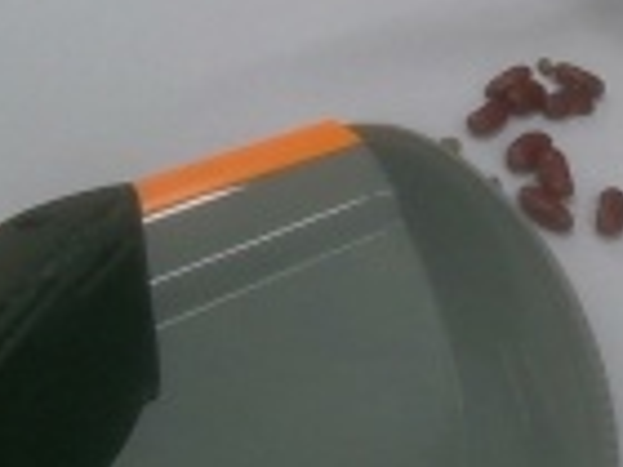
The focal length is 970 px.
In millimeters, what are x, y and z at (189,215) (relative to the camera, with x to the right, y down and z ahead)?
(-26, -4, 225)

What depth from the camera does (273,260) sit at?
0.219 meters

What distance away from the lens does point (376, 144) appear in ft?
0.782

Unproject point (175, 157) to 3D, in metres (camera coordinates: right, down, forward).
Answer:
(-0.032, -0.019, 0.246)

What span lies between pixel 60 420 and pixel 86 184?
16.5cm

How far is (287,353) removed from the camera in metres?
0.204

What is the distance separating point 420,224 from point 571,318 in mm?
52

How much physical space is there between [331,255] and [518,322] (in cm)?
4.7

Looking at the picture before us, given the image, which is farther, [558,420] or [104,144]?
[104,144]

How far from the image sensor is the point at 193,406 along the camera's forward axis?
0.195 m

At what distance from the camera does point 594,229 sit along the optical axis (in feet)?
0.766

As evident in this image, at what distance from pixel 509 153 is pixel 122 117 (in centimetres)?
9.9

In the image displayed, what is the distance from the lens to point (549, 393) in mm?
186

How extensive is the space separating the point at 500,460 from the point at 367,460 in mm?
25

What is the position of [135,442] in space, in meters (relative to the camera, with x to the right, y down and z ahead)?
(-0.031, 0.038, 0.190)

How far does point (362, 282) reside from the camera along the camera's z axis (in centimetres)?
21.6

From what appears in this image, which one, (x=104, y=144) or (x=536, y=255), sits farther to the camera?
(x=104, y=144)

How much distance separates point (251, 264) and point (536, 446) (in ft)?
0.240

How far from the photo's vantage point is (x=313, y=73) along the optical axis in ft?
0.889

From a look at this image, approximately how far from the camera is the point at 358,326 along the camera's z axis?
0.684 feet
